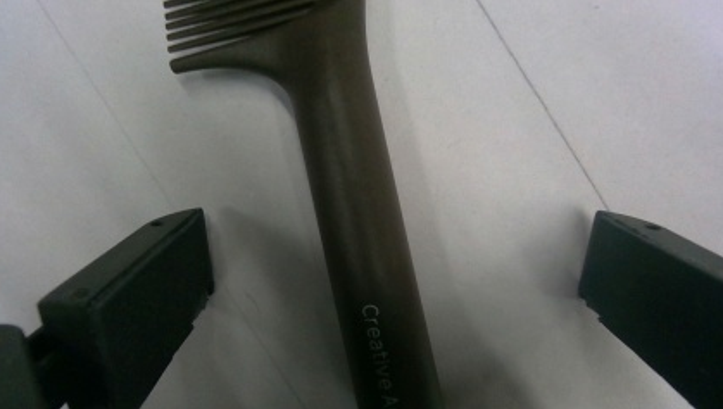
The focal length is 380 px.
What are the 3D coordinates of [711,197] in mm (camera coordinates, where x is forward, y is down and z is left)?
(93, -2, -88)

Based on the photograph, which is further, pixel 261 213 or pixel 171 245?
pixel 261 213

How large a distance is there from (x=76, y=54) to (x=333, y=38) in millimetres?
66

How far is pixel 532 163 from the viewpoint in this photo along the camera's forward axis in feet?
0.306

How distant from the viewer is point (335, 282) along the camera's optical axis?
0.079m

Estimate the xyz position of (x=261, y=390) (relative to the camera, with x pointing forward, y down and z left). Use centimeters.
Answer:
(9.7, 4.9, 2.6)

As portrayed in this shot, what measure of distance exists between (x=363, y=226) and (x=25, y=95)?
92mm

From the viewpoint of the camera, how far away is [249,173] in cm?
9.4

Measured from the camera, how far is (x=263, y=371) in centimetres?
9.7

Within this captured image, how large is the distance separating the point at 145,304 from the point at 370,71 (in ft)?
0.208

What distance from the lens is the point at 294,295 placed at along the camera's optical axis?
9.6cm

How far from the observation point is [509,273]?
95mm

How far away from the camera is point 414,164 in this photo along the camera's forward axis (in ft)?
0.307

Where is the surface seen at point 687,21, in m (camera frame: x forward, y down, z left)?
(0.091, -0.045, -0.080)

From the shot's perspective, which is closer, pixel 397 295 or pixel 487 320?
pixel 397 295

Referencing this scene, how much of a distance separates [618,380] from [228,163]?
114 millimetres

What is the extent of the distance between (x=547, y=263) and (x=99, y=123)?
119 mm

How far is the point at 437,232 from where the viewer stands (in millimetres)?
95

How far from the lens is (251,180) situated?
3.71 inches

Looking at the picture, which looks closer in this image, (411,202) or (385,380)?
(385,380)

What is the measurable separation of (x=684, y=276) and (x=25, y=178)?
0.143 meters
